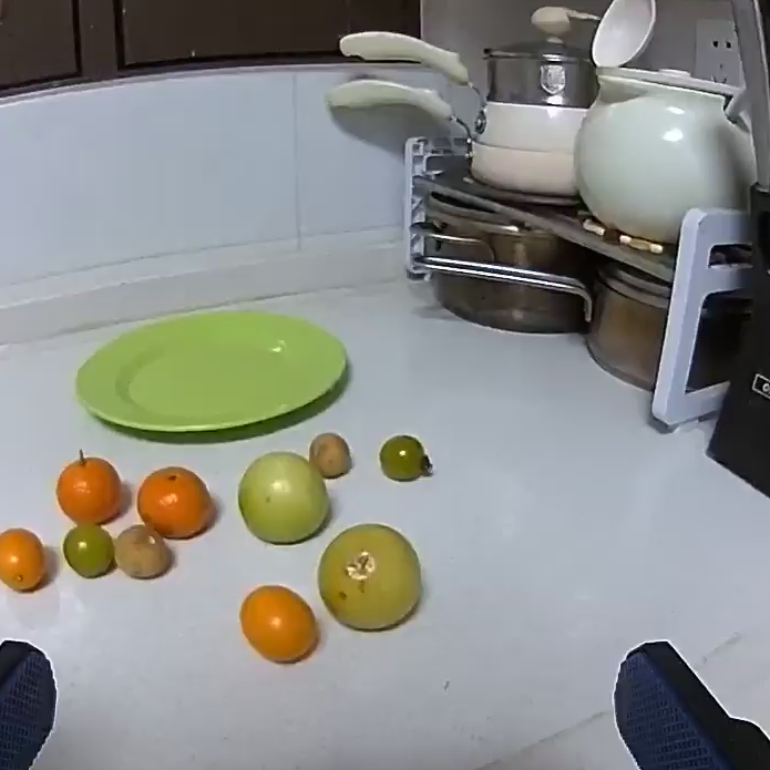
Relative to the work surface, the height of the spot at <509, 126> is 195 mm.
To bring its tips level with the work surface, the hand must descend 144 mm.
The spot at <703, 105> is 240 mm above the work surface.
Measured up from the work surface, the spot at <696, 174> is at 190 mm.
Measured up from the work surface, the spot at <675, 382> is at 48 mm.
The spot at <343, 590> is 31 mm above the work surface.
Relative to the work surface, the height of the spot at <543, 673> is 0 mm.
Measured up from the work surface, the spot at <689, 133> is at 218 mm.
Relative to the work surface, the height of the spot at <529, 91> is 230 mm.
